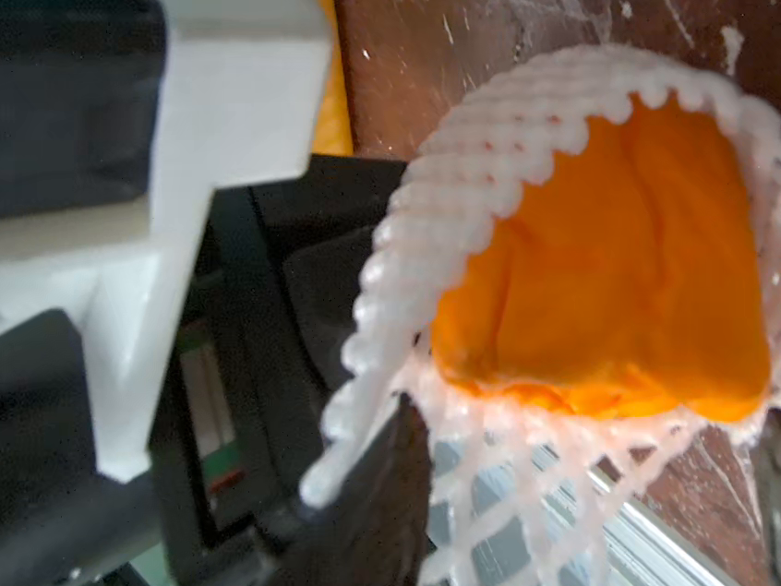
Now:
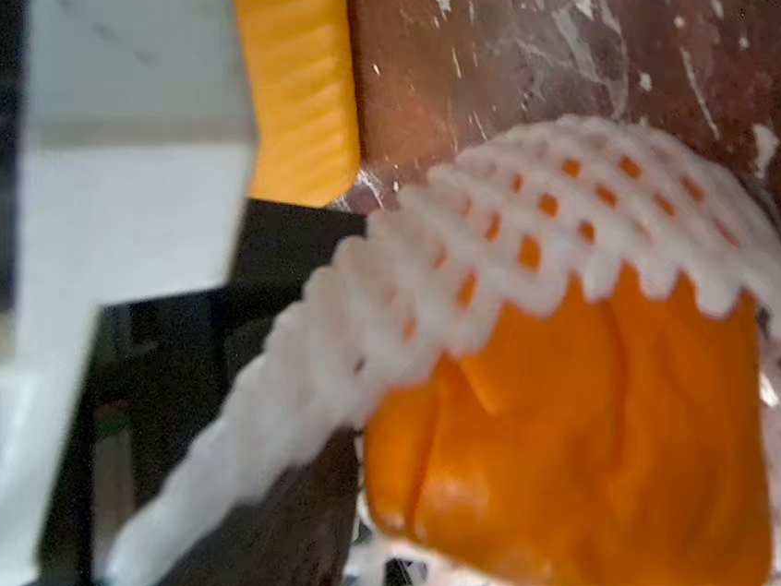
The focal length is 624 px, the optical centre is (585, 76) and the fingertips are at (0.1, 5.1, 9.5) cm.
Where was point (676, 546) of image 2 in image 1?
[706, 339]
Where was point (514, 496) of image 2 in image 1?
[580, 311]
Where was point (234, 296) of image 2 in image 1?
[286, 231]
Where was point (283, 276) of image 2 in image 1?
[334, 208]
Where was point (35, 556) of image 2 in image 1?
[147, 445]
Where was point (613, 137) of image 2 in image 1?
[604, 56]
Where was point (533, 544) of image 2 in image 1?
[597, 347]
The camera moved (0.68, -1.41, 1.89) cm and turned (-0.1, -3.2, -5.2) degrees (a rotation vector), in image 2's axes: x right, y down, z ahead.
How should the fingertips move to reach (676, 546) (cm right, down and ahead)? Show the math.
Match in image 1: (706, 339)
Lens distortion: small
With the camera's turn undone = (706, 339) rotated by (0.1, 3.2, 5.2) degrees = (718, 352)
Parallax in y = 352 - 546 = -194 px
Pixels from centre = 352 - 76 = 276 px
Depth = (focal length × move down - pixels from centre × move ahead) / parallax = (624 × (-1.41) - 276 × 1.89) / (-194) = (-879.84 - 521.64) / (-194) = -1401.48 / (-194) = 7.2 cm
Right of the camera ≈ 1.1 cm
Down from the camera ≈ 5.1 cm
From the fingertips = (right, down, depth) - fingertips = (1.1, 5.1, 7.2) - (0.1, 5.1, 9.5) = (1.0, 0.0, -2.3) cm
If I closed now, would that point be between the fingertips? maybe
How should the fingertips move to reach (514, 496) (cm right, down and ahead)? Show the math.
Match in image 1: (580, 311)
Lens distortion: small
With the camera's turn undone = (580, 311) rotated by (0.1, 3.2, 5.2) degrees = (594, 310)
Parallax in y = 310 - 496 = -186 px
Pixels from centre = 310 - 76 = 234 px
Depth = (focal length × move down - pixels from centre × move ahead) / parallax = (624 × (-1.41) - 234 × 1.89) / (-186) = (-879.84 - 442.26) / (-186) = -1322.1 / (-186) = 7.1 cm
Right of the camera ≈ -0.8 cm
Down from the camera ≈ 4.5 cm
From the fingertips = (right, down, depth) - fingertips = (-0.8, 4.5, 7.1) - (0.1, 5.1, 9.5) = (-0.9, -0.6, -2.4) cm
If I closed now, would that point be between the fingertips? maybe
